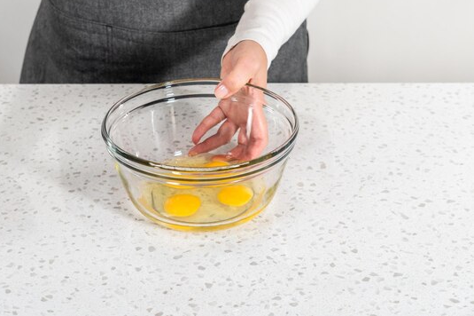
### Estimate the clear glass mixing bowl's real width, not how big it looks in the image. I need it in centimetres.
21.4 cm.

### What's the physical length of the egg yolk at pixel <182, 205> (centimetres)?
3.9 cm.

